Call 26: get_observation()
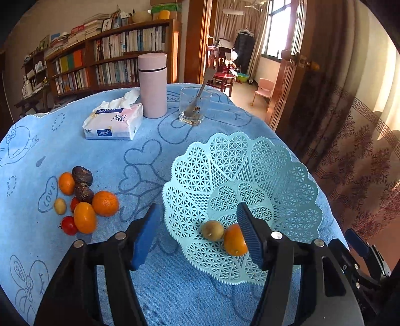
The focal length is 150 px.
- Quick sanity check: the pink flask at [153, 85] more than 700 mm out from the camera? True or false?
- false
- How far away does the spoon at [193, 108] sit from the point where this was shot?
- 322 mm
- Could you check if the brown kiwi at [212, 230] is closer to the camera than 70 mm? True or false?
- false
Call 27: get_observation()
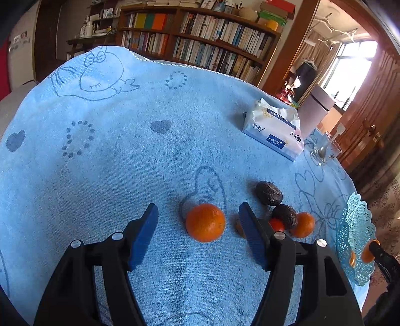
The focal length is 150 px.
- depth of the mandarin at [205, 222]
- 126 mm
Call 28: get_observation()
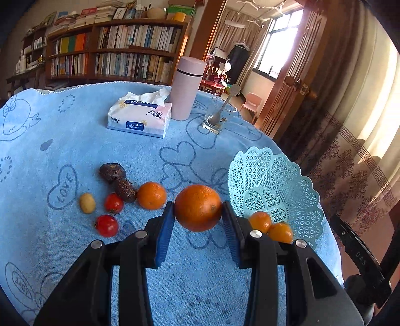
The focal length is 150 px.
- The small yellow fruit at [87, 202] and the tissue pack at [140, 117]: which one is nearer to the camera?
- the small yellow fruit
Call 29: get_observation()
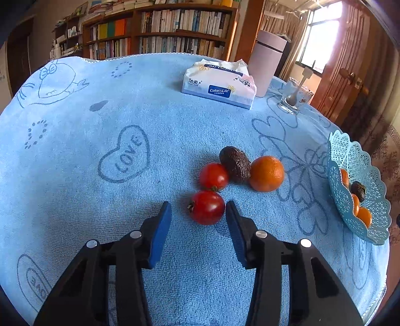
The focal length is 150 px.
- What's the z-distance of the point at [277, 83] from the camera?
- 385 mm
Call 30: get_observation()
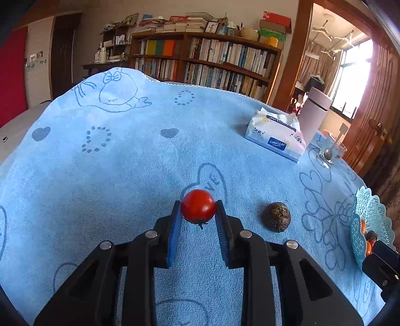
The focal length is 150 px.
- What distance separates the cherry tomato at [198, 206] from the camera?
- 108 mm
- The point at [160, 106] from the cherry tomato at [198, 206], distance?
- 290 mm
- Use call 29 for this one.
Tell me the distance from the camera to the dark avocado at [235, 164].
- 133 mm
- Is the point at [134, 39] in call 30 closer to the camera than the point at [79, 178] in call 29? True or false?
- false
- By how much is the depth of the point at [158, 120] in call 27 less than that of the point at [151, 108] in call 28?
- 56 mm
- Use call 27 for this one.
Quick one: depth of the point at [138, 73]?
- 290 mm
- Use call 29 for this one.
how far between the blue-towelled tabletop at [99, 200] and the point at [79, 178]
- 39 mm
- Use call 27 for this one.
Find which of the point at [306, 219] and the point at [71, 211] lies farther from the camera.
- the point at [306, 219]
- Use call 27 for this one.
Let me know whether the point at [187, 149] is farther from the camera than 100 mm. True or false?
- true
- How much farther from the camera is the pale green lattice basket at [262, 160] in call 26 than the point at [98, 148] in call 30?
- 52 mm
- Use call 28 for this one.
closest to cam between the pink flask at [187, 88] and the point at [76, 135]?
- the point at [76, 135]
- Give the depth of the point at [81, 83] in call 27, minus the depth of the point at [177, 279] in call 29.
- 87 mm
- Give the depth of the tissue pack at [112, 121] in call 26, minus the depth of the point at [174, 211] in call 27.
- 110 mm
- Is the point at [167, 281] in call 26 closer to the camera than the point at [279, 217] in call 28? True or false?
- true
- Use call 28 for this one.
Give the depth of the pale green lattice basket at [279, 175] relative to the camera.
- 296 mm
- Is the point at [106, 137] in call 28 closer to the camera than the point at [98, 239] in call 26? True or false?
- false
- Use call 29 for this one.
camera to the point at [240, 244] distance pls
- 76 mm
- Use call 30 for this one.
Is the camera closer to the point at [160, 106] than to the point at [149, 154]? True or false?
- false
